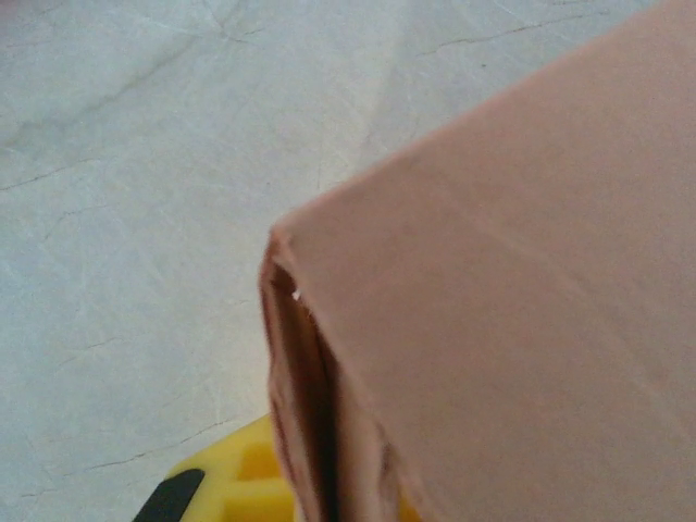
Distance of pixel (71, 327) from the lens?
About 0.126 metres from the camera.
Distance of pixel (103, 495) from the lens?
About 0.120 metres from the camera.
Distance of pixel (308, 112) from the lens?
About 0.141 metres from the camera.
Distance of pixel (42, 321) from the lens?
About 0.126 metres from the camera.
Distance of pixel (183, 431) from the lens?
About 0.124 metres from the camera.
